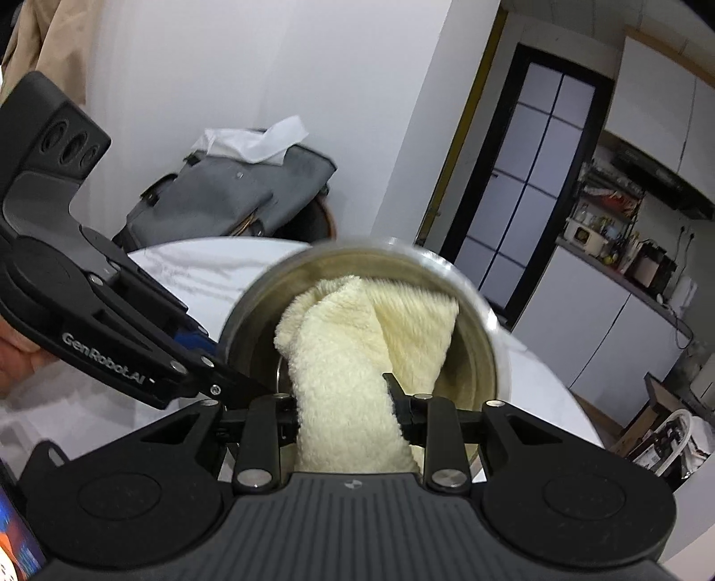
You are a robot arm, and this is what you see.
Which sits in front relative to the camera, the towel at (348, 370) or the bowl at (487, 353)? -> The towel.
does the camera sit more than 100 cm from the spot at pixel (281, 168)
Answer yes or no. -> No.
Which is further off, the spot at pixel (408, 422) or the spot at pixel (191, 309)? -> The spot at pixel (191, 309).
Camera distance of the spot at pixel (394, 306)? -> 14.7 cm.
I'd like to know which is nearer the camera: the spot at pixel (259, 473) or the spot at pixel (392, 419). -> The spot at pixel (259, 473).
